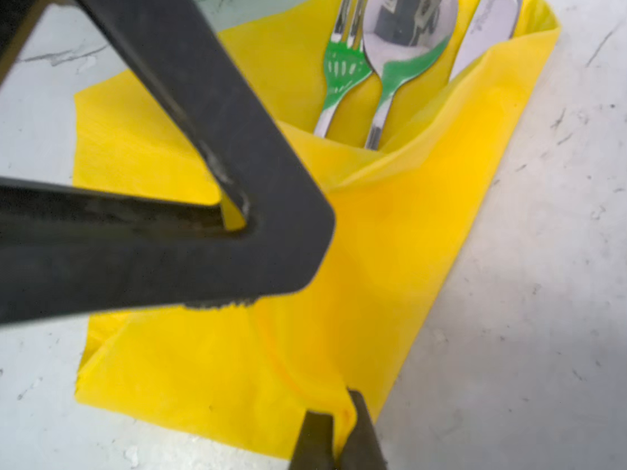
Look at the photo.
I want to point straight at the fork located at (351, 22). In my camera view, up or down?
(A) up
(B) down
(A) up
What is the projected distance from the fingertips to the fork located at (351, 22) along the approach direction?
(A) 18.2cm
(B) 30.4cm
(C) 10.9cm
(D) 6.5cm
(C) 10.9cm
What's the horizontal offset of the fork located at (351, 22) from the tool tip in this view?
1.0cm right.
